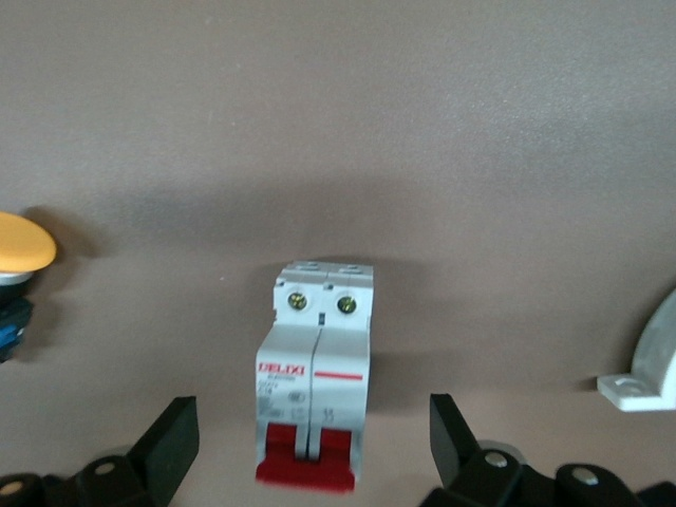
**Question:** If you measured straight from the point at (283, 252) to the circuit breaker located at (315, 401) with a ruler, what would you get?
**Answer:** The point at (283, 252) and the circuit breaker located at (315, 401) are 3.0 in apart.

**Question:** Which one is more in the foreground, the point at (191, 362) or the circuit breaker located at (315, 401)?
**Answer:** Measured from the camera, the closer of the point at (191, 362) and the circuit breaker located at (315, 401) is the circuit breaker located at (315, 401).

**Question:** what depth is the point at (365, 333) at
**Answer:** In camera coordinates, the point at (365, 333) has a depth of 5.7 in.

**Question:** Report the depth value at the point at (657, 297).
**Answer:** Measured from the camera, the point at (657, 297) is 7.0 in away.

**Question:** Camera-to-point at (378, 264) range?
**Answer:** The distance between the lens and the point at (378, 264) is 7.3 in.

**Question:** I'd like the distance from the camera to the point at (364, 362).
**Answer:** In camera coordinates, the point at (364, 362) has a depth of 5.1 in.

**Question:** How far would I have to move to get from the point at (378, 264) to the point at (115, 331) in a straight line?
**Answer:** The segment joining the point at (378, 264) and the point at (115, 331) has a length of 5.3 in.

**Question:** At what distance from the camera does the point at (115, 331) appear?
**Answer:** Looking through the camera, the point at (115, 331) is about 8.0 in away.

